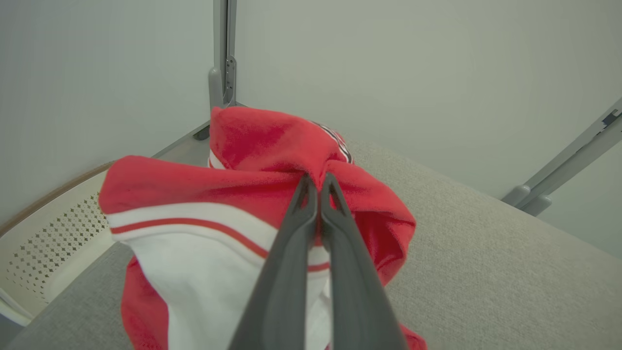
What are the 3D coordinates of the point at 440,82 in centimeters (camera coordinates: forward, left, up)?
(58.6, -32.3, 21.2)

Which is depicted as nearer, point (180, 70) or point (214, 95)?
point (180, 70)

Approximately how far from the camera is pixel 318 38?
2.112ft

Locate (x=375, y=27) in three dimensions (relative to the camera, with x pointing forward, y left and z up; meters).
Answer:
(0.578, -0.157, 0.344)

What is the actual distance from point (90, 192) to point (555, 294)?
740 millimetres

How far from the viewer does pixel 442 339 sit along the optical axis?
0.188 meters

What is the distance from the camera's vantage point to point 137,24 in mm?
414

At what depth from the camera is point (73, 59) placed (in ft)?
1.146

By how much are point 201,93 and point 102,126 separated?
270 millimetres

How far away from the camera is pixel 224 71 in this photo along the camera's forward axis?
30.73 inches

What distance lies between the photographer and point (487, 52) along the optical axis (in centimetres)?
51.6

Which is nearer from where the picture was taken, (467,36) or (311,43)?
(467,36)

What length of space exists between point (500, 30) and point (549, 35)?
0.091m

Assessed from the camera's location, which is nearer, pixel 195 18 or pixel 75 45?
pixel 75 45

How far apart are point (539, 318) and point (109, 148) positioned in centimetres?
71.6

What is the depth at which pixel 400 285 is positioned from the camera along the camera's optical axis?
21.5cm

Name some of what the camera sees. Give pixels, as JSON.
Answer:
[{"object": "shirt", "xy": [184, 189]}]

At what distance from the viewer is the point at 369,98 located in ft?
2.231
